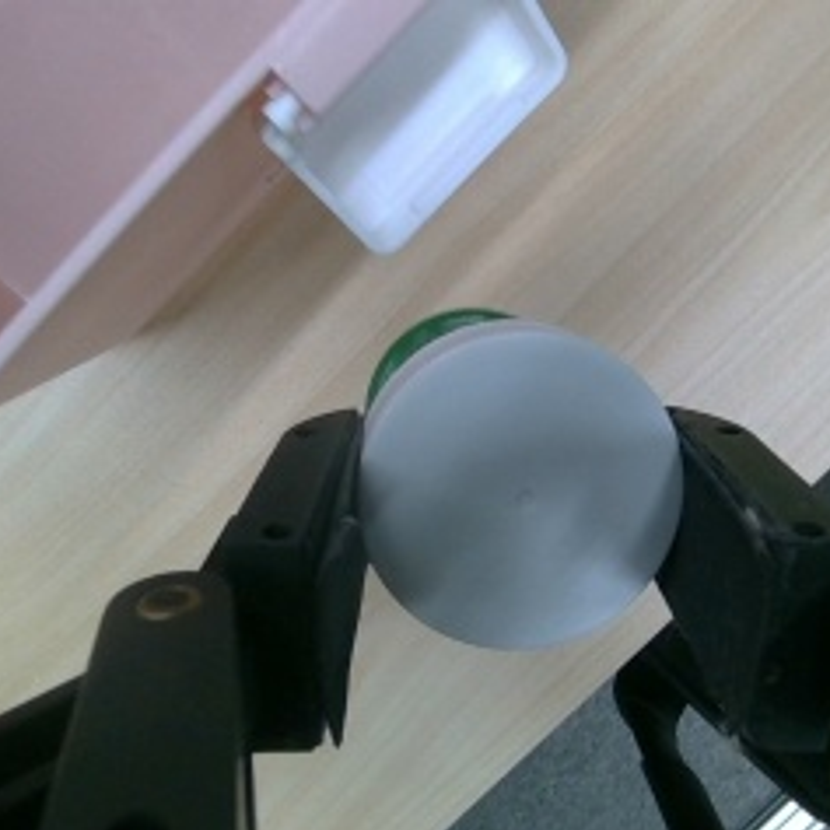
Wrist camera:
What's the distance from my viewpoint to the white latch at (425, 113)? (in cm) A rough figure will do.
Maybe 13 cm.
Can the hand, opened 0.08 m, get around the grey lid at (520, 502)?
yes
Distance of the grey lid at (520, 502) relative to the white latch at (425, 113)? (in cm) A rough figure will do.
The distance is about 7 cm.
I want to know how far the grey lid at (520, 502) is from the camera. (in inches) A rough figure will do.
I'd estimate 3 in.
